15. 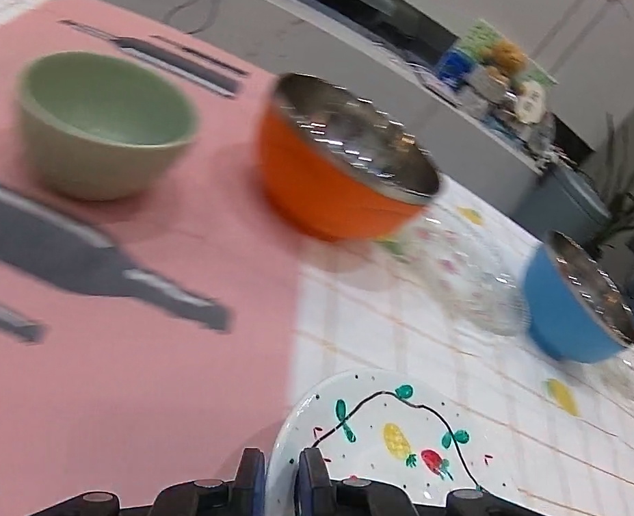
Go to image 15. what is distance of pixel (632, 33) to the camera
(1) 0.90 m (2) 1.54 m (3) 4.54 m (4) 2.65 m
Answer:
(2) 1.54 m
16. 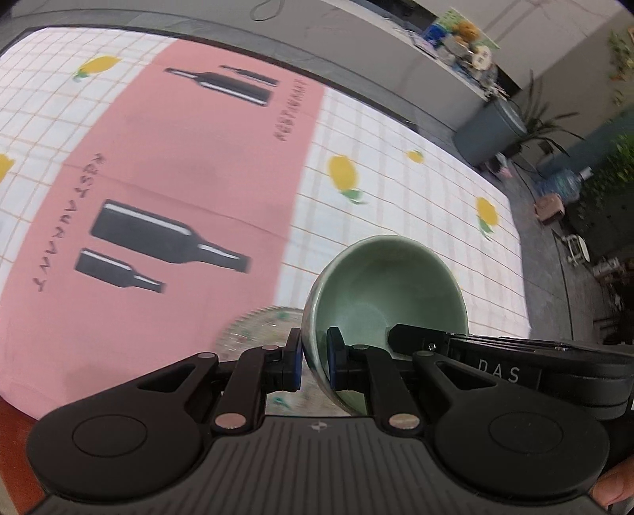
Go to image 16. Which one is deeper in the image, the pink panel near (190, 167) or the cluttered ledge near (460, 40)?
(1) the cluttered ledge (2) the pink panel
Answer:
(1) the cluttered ledge
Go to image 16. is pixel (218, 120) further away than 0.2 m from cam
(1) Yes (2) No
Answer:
(1) Yes
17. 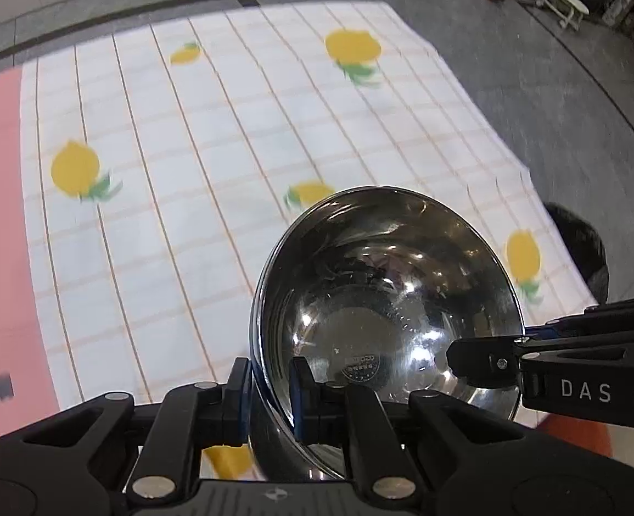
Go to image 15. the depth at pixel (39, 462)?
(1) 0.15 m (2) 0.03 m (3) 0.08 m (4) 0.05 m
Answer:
(1) 0.15 m
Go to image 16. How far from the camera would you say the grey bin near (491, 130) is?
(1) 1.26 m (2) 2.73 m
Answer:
(1) 1.26 m
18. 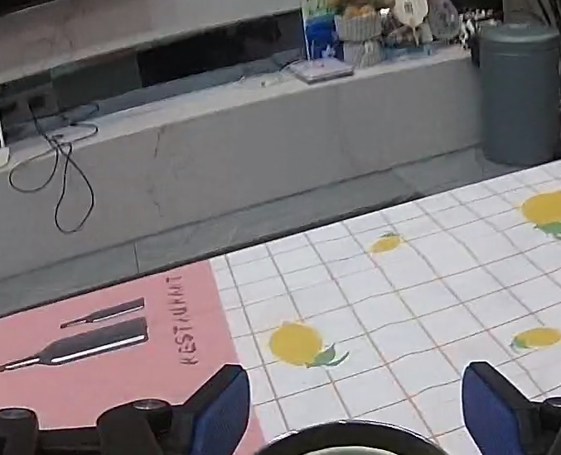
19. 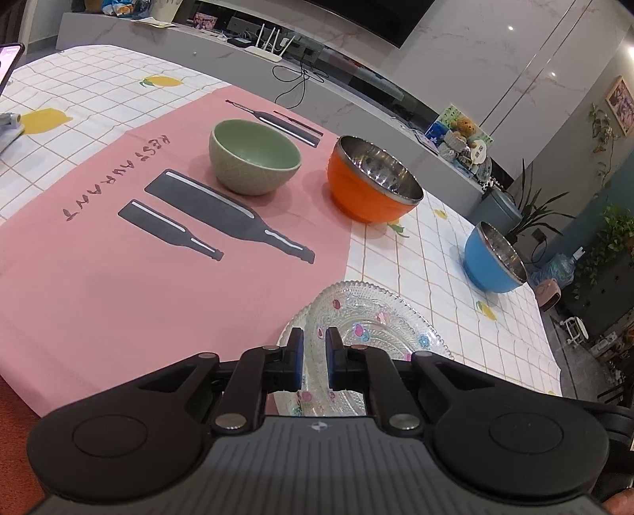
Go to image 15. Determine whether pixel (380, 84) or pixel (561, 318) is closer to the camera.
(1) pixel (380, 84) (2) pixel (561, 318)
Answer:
(2) pixel (561, 318)
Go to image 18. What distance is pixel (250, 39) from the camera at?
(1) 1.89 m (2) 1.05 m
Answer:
(1) 1.89 m
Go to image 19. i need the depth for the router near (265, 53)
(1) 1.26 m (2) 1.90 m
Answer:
(1) 1.26 m
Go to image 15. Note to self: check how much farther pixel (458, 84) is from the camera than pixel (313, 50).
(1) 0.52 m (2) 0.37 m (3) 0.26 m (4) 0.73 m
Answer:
(3) 0.26 m
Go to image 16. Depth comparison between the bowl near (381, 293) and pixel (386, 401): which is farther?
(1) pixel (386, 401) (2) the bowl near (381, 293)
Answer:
(2) the bowl near (381, 293)
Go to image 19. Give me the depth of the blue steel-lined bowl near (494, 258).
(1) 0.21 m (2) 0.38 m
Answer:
(2) 0.38 m
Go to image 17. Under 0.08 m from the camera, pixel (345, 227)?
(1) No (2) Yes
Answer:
(1) No
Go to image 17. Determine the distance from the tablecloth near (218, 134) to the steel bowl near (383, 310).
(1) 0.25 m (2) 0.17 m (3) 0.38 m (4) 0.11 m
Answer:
(1) 0.25 m
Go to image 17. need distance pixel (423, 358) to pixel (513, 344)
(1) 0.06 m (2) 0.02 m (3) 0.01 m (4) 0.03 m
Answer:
(1) 0.06 m
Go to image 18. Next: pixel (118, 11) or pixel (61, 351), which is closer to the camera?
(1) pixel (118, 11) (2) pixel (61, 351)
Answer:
(2) pixel (61, 351)
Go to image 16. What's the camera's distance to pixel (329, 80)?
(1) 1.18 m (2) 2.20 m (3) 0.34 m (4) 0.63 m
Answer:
(1) 1.18 m
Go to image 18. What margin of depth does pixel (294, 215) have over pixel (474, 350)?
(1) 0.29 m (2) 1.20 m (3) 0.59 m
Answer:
(2) 1.20 m
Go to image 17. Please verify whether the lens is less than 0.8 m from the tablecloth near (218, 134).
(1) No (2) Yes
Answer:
(2) Yes
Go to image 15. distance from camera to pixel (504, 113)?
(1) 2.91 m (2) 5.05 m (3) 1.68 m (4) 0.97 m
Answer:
(3) 1.68 m
